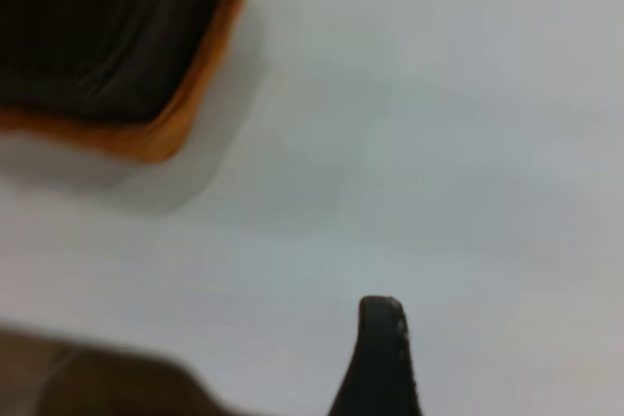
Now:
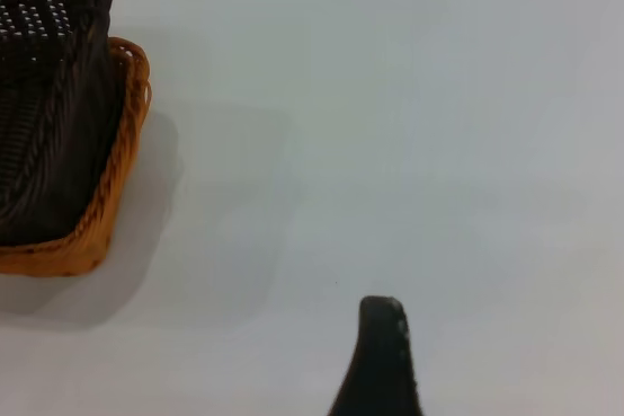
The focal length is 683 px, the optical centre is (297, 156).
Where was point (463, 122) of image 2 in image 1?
[574, 61]
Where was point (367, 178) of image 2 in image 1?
[459, 107]
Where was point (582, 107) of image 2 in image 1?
out of view
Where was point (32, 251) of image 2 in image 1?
[115, 132]
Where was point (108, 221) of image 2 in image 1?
[191, 113]
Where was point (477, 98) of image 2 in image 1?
[594, 37]
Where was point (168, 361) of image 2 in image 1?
[233, 258]
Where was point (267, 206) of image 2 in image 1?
[350, 121]
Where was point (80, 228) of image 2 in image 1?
[164, 116]
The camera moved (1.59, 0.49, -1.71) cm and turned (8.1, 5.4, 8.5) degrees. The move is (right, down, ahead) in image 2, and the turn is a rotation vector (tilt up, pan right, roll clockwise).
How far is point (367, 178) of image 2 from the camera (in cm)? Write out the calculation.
Same point in image 1: (459, 107)
Lens distortion: small
With the camera's turn undone = (459, 107) rotated by (-8.1, -5.4, -8.5) degrees = (390, 185)
Disparity in x = 390 - 367 = 23 px
Pixels from centre = 390 - 297 = 93 px
Depth = (focal length · move right - pixels from centre · move ahead) / disparity = (683 · 1.59 - 93 · (-1.71)) / 23 = (1085.97 - (-159.03)) / 23 = 1245 / 23 = 54.1 cm
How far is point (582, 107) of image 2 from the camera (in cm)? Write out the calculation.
Same point in image 1: out of view, so can't triangulate
Depth by eye ≈ 57.5 cm
